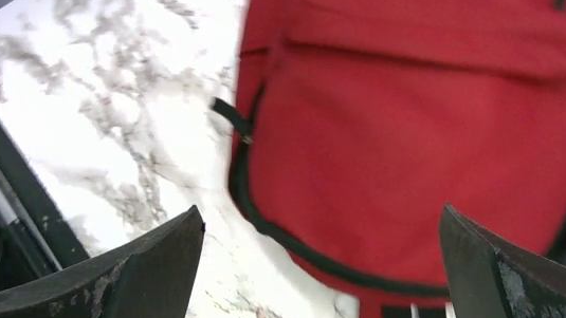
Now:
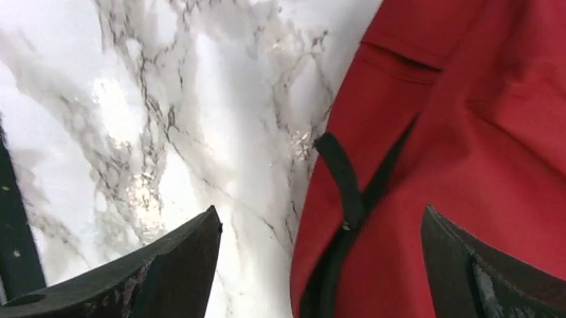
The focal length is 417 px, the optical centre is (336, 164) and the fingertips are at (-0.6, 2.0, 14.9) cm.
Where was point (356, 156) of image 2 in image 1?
[238, 104]
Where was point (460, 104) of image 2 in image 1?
[278, 47]
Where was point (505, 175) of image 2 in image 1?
[313, 65]
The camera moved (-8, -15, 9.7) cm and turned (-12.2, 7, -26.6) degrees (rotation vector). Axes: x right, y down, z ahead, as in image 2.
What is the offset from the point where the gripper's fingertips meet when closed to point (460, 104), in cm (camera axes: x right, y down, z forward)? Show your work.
Match in image 1: (278, 47)
Lens distortion: small
Corrected for the turn = (278, 47) rotated by (12.2, -7, 26.6) degrees = (306, -85)
Parallax in y = -85 − 104 = -189 px
Pixels from centre = -85 − 164 = -249 px
Depth = (focal length × move down − pixels from centre × move ahead) / parallax = (417 × (-15) − (-249) × 9.7) / (-189) = (-6255 − (-2415.3)) / (-189) = -3839.7 / (-189) = 20.3 cm
Right of the camera = (x − centre x) × depth / focal length = (460 − 336) × 20.3 / 417 = 6.0 cm
Down from the camera = (y − centre y) × depth / focal length = (104 − 164) × 20.3 / 417 = -2.9 cm
From the fingertips = (right, down, depth) − fingertips = (6.0, -2.9, 20.3) − (-0.6, 2.0, 14.9) = (6.6, -4.9, 5.4) cm
Between the fingers? no
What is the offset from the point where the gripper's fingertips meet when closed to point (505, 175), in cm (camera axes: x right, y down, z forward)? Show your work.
Match in image 1: (313, 65)
Lens distortion: small
Corrected for the turn = (313, 65) rotated by (12.2, -7, 26.6) degrees = (332, -45)
Parallax in y = -45 − 175 = -220 px
Pixels from centre = -45 − 164 = -209 px
Depth = (focal length × move down − pixels from centre × move ahead) / parallax = (417 × (-15) − (-209) × 9.7) / (-220) = (-6255 − (-2027.3)) / (-220) = -4227.7 / (-220) = 19.2 cm
Right of the camera = (x − centre x) × depth / focal length = (505 − 336) × 19.2 / 417 = 7.8 cm
Down from the camera = (y − centre y) × depth / focal length = (175 − 164) × 19.2 / 417 = 0.5 cm
From the fingertips = (right, down, depth) − fingertips = (7.8, 0.5, 19.2) − (-0.6, 2.0, 14.9) = (8.4, -1.5, 4.3) cm
Between the fingers? no
